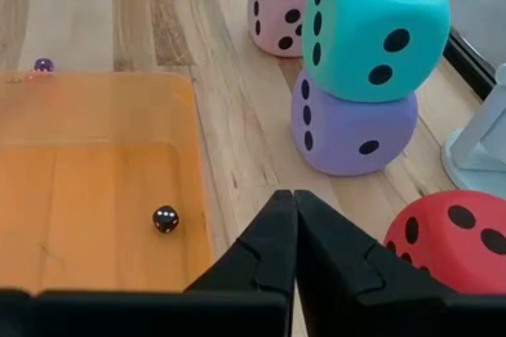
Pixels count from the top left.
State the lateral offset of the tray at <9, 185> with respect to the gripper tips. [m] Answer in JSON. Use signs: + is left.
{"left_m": 0.192}
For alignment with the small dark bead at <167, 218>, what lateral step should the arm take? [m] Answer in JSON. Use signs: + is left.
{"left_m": 0.072}
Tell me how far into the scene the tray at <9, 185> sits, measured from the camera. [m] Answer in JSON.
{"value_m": 0.309}
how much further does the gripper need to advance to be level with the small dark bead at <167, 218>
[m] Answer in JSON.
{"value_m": 0.160}
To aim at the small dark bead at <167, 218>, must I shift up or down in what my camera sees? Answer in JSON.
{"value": "down"}
